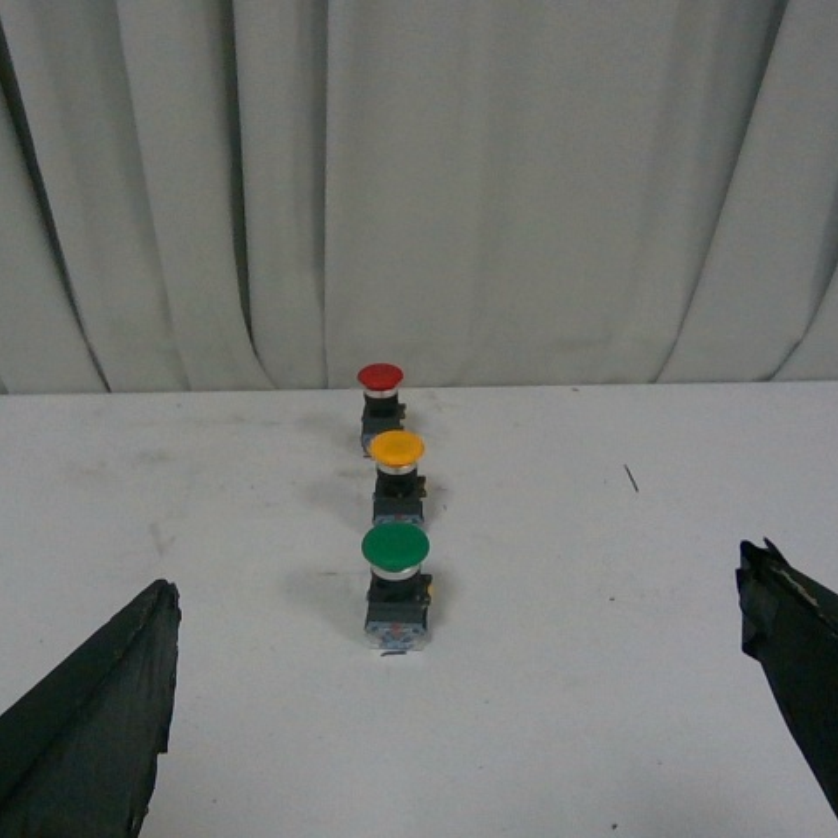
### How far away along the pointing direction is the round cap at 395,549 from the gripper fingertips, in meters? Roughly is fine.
0.23 meters

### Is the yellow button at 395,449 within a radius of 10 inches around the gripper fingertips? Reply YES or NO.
NO

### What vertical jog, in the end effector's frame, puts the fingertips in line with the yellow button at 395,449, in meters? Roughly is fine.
0.18 meters down

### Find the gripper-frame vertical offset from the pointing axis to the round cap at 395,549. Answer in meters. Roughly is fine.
0.19 meters down

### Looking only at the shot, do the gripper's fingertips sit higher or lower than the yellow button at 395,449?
lower

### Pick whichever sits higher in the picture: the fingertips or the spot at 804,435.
the spot at 804,435

